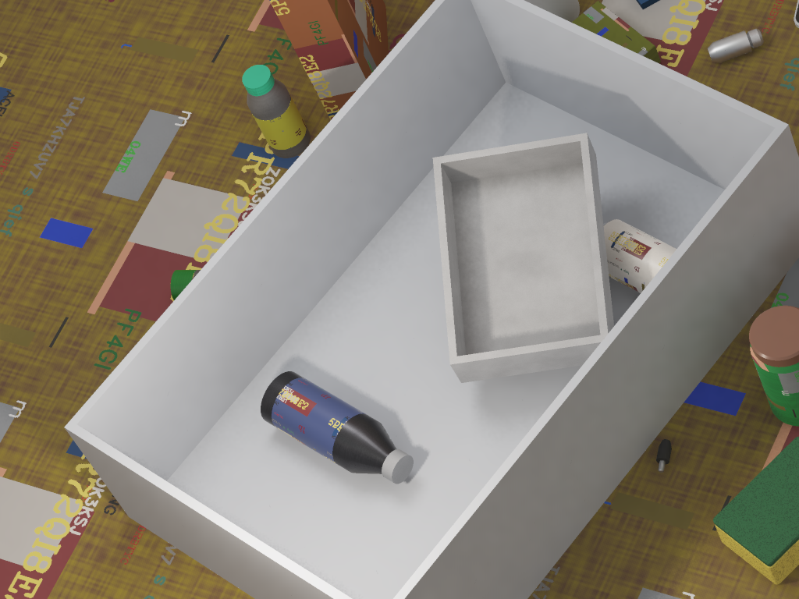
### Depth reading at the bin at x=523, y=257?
3.0 m.

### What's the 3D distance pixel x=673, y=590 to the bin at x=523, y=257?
0.4 m.

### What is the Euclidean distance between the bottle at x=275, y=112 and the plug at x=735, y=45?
0.5 m.

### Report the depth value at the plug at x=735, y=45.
3.1 m.

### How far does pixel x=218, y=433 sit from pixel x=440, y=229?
0.3 m.

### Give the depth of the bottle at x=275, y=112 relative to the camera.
3.1 m.

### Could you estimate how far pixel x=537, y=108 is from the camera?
3.1 m.

